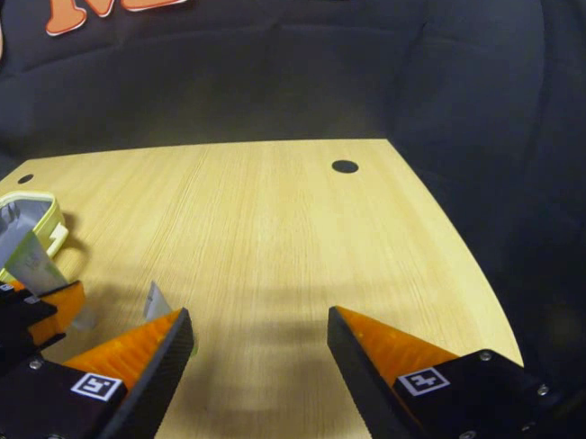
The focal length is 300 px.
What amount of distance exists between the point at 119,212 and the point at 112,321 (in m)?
0.242

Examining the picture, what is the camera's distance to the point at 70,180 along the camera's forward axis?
20.54 inches

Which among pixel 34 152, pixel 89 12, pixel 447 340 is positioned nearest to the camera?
pixel 447 340

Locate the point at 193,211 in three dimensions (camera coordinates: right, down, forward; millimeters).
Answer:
(-159, -12, 446)

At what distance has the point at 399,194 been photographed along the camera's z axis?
47.7cm

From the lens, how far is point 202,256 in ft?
1.215

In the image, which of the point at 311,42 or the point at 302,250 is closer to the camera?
the point at 302,250

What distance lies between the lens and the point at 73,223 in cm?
41.2

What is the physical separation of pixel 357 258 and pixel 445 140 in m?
0.442

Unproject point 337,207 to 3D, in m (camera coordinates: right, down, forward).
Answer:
(0.070, -0.021, 0.454)

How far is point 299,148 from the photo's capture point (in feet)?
1.991

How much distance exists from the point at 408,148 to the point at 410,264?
389 mm

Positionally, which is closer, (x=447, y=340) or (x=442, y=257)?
(x=447, y=340)

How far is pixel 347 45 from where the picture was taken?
0.456 m

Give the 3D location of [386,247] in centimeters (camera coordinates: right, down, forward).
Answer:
(12.9, 4.6, 38.3)

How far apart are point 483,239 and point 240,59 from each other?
0.802 metres

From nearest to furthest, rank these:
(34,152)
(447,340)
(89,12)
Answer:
(447,340)
(89,12)
(34,152)

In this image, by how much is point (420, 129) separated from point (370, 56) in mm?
223

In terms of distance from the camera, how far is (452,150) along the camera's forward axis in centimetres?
60.6

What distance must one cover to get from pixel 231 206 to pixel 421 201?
321 millimetres

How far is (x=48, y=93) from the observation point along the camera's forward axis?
447mm

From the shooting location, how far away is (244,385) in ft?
0.773

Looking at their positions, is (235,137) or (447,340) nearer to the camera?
(447,340)
